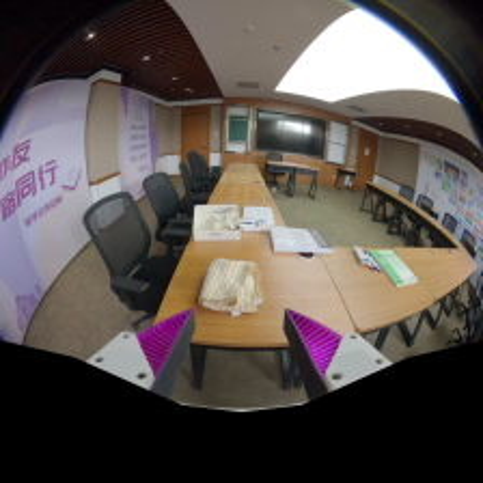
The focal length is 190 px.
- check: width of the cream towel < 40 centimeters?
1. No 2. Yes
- 2
